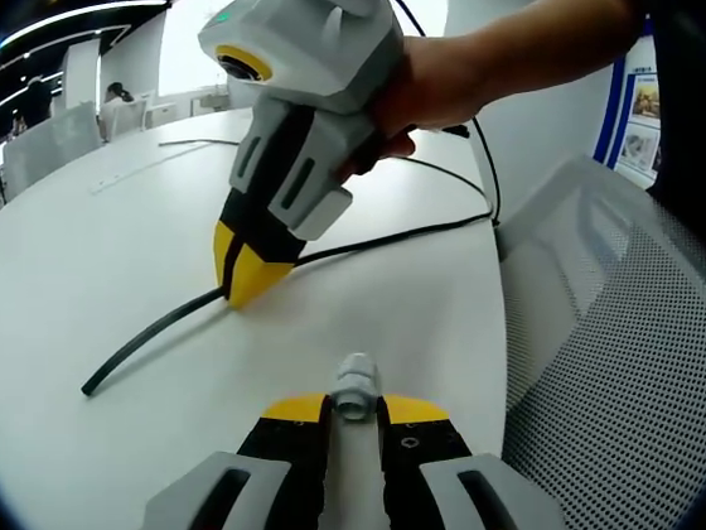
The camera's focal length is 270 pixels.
3D dist the surface at (x=433, y=217) to the surface at (x=501, y=413) ... 10 inches
the gland distance from viewpoint ... 4 inches
3D distance between the surface at (x=193, y=288) and the surface at (x=272, y=189) ... 4 inches
